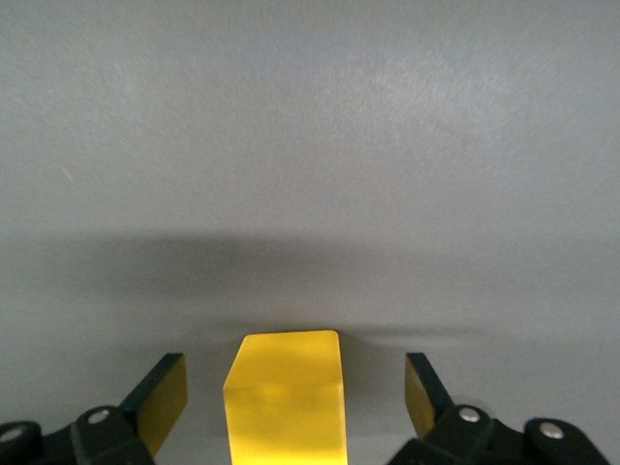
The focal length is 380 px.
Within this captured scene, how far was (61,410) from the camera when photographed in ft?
0.672

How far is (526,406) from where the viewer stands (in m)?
0.208

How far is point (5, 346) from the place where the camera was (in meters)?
0.198

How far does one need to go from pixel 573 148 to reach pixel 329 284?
139 millimetres

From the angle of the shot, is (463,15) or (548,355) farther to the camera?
(548,355)

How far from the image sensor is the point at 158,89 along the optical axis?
17.7cm

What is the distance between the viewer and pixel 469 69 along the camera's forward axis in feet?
0.581

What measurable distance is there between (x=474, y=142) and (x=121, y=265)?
0.188m

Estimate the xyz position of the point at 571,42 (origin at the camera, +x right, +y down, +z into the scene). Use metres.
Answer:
(0.122, -0.091, 0.175)

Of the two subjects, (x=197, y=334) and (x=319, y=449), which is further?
(x=197, y=334)

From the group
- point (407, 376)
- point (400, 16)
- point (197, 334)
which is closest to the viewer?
point (407, 376)

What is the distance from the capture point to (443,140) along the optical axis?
0.183m

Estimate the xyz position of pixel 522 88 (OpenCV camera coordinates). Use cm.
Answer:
(10.1, -7.0, 17.9)

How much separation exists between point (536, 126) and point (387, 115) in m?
0.073

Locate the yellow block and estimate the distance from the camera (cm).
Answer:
(286, 399), 15.0 cm

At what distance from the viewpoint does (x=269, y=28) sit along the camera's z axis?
0.173 meters

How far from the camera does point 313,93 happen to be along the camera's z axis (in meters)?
0.178

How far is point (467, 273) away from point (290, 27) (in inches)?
5.89
